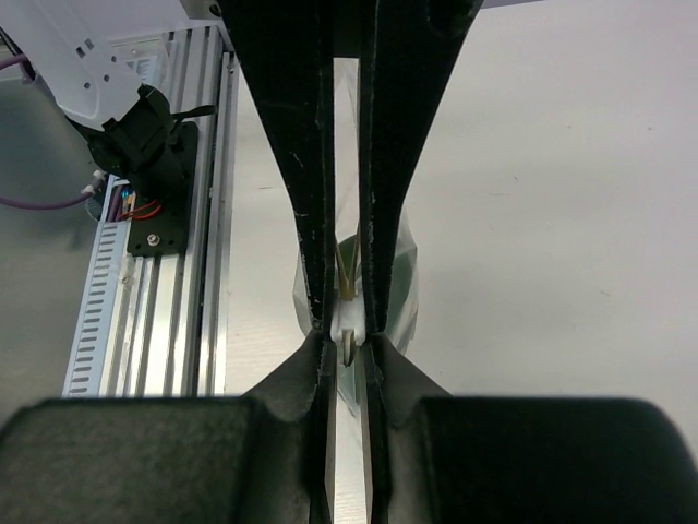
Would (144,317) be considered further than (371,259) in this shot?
Yes

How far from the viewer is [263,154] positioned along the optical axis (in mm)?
555

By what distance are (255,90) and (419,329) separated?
1.246 ft

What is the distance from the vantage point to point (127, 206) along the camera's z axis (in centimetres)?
53.7

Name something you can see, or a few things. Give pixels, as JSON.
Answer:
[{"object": "zip-top bag", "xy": [402, 298]}]

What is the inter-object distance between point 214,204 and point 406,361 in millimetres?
480

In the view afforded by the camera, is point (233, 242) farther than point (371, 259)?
Yes

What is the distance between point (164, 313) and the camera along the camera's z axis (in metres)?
0.47

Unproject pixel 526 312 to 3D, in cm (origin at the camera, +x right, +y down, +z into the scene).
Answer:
(17.5, 4.7, 43.2)

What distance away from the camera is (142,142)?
429 mm

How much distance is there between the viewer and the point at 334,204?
0.10 m

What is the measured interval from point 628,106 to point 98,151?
0.62 m

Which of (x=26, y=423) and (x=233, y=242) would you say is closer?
(x=26, y=423)

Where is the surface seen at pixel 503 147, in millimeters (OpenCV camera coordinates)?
(185, -147, 526)

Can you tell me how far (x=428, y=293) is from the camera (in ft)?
1.48

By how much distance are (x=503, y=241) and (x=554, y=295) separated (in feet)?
0.25

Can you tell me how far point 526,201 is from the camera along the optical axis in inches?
19.27

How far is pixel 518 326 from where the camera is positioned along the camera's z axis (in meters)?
0.43
